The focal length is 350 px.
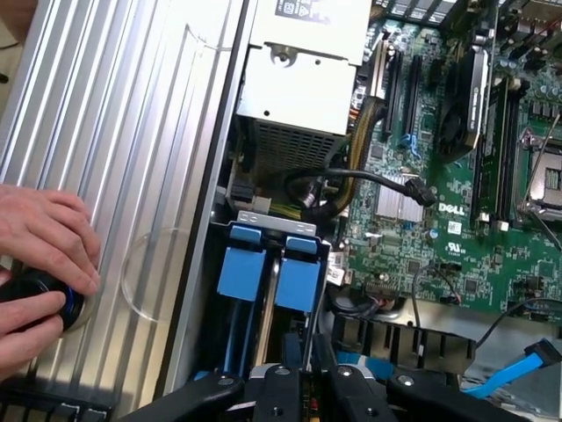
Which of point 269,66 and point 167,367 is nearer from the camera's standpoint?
point 167,367

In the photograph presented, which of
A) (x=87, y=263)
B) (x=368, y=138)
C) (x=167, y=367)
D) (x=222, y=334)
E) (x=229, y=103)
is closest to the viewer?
(x=167, y=367)

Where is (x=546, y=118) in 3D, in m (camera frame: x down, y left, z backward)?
(-0.102, -0.282, -0.362)

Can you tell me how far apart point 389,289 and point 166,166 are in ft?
0.845

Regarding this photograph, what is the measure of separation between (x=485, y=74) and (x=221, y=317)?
289mm

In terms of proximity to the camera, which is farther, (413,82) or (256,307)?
(413,82)

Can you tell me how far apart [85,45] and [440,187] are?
412mm

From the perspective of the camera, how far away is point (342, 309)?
314 mm

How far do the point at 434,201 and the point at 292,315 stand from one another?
15.4 centimetres

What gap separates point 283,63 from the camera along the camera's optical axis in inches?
7.84

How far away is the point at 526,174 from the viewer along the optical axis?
0.355 meters

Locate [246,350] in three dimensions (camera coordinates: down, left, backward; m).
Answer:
(0.079, 0.020, -0.202)

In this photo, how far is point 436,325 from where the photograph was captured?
0.343m

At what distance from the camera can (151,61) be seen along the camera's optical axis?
38.0 cm

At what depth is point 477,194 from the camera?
0.342 m

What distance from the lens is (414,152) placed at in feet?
1.100

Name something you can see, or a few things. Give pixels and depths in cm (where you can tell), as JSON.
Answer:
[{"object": "motherboard", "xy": [439, 202]}, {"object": "knob", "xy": [39, 283], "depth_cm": 28.5}, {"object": "black cable", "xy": [381, 179]}]

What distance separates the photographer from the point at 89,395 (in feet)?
1.068
